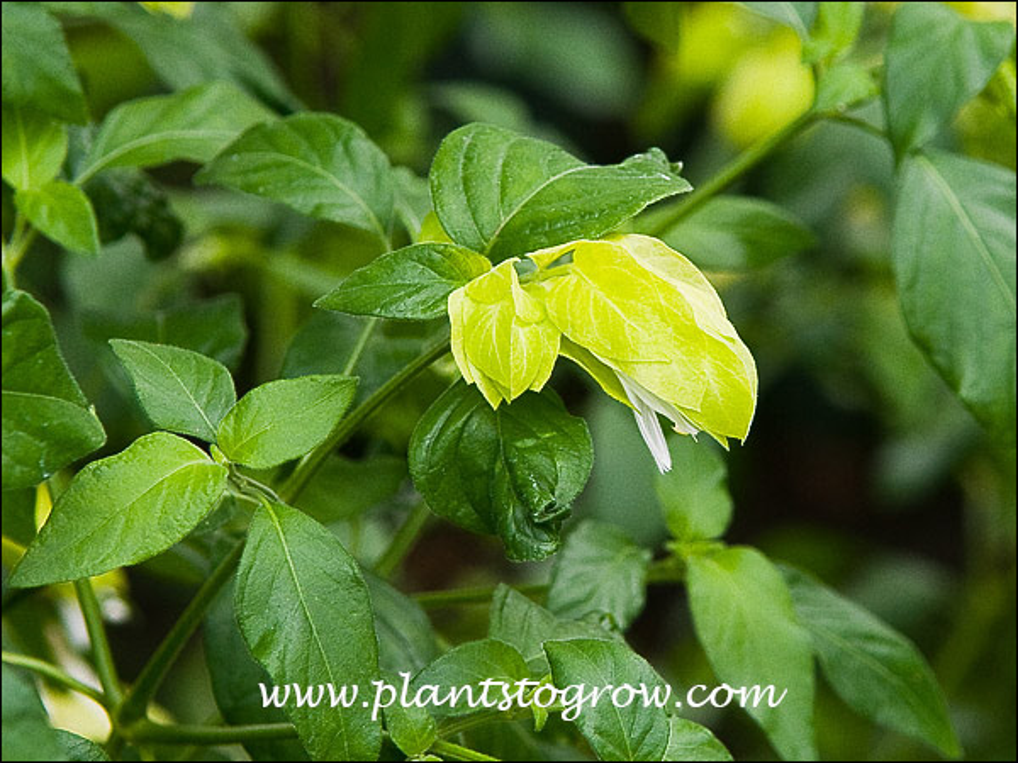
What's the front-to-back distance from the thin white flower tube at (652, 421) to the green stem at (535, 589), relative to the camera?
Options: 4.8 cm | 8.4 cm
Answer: 8.4 cm
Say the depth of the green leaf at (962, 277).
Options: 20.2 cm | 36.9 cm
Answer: 36.9 cm
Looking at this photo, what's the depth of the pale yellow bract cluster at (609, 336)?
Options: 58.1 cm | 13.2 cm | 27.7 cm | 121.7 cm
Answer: 27.7 cm
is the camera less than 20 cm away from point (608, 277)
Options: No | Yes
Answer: No
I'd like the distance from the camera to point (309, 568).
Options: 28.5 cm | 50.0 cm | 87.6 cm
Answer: 28.5 cm
